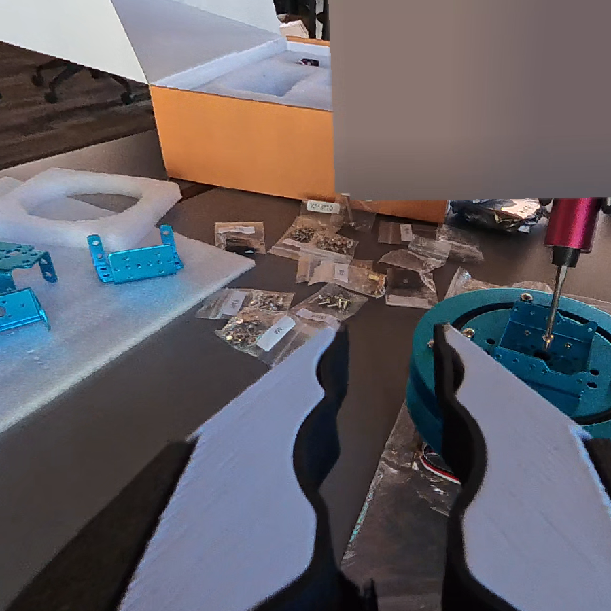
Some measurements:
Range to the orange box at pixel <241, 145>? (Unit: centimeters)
about 55.6 cm

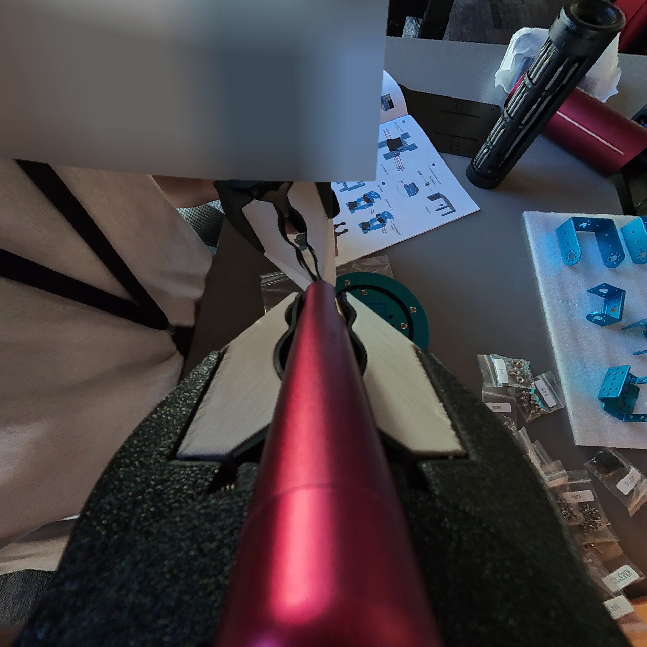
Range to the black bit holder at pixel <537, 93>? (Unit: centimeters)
about 29.9 cm

